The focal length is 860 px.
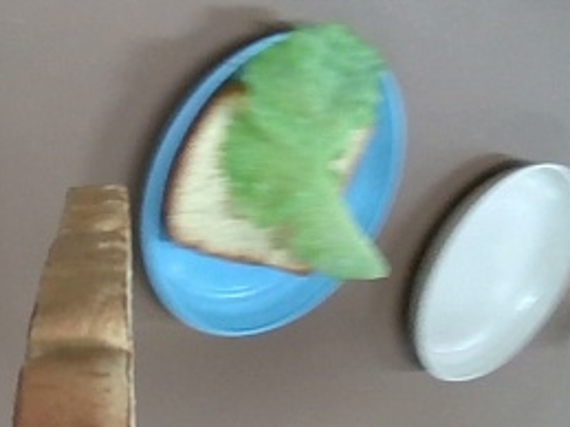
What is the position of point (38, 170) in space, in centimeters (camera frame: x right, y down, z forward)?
(-13.0, -2.3, 43.9)

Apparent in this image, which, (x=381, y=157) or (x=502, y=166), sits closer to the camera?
(x=381, y=157)

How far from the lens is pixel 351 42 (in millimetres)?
509

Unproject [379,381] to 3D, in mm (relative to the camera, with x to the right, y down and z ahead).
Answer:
(77, 142, 735)

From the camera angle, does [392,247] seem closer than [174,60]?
No

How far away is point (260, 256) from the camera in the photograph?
54.0 cm

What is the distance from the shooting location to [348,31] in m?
0.509

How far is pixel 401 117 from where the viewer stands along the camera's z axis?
61.7 centimetres

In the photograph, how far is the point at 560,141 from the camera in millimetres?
768

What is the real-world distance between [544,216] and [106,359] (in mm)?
703

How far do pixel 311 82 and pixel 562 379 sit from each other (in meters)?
0.612

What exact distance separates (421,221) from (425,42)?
14.4cm

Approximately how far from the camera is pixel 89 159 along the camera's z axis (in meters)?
0.458

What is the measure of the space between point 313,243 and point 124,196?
34.0cm

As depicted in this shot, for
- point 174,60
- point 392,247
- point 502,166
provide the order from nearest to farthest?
point 174,60 < point 392,247 < point 502,166

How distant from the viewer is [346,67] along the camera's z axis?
504mm

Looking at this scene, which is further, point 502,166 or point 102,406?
point 502,166

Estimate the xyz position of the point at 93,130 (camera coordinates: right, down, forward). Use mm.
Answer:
(-103, -45, 452)

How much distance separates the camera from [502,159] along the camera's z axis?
0.722m

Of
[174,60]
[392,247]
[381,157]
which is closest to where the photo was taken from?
[174,60]

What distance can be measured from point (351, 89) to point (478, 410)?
473mm

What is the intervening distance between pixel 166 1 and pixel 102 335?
1.170ft

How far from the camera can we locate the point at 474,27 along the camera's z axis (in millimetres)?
632
